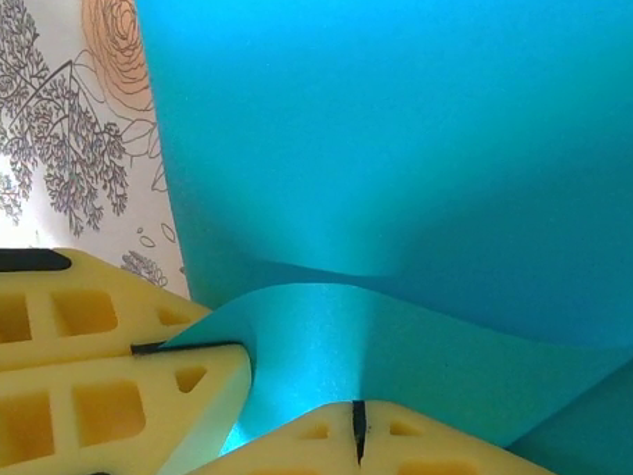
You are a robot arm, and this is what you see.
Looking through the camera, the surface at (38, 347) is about 9 cm away.
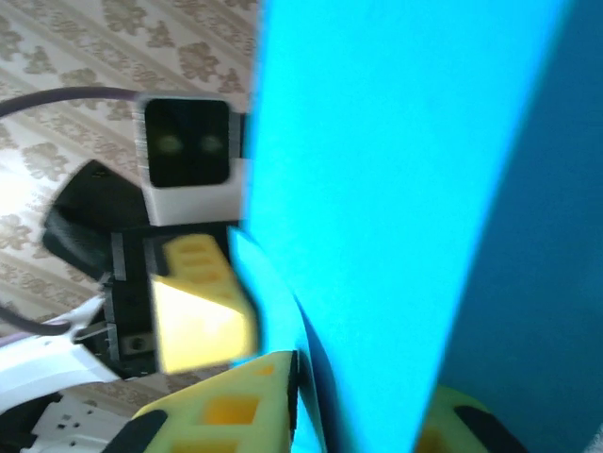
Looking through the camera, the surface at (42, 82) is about 60 cm away.
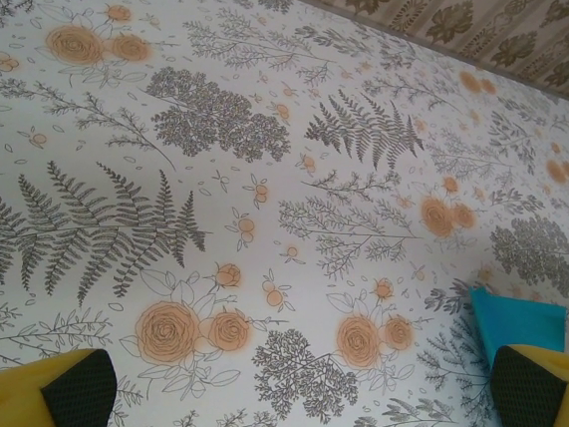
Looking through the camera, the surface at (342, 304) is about 31 cm away.
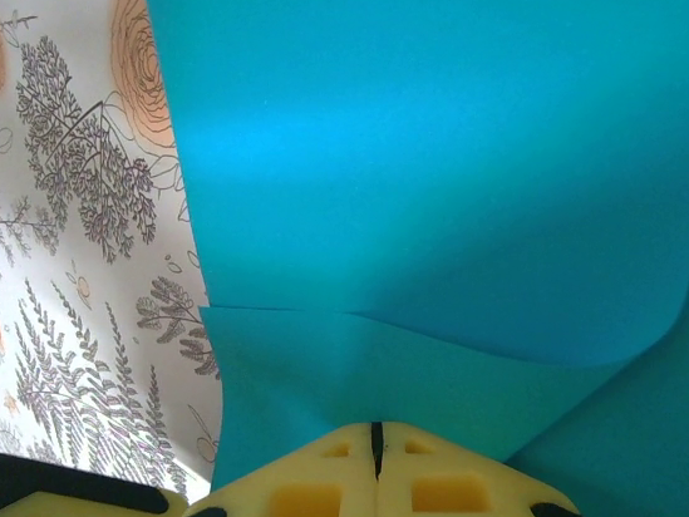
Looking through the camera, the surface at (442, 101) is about 7 cm away.
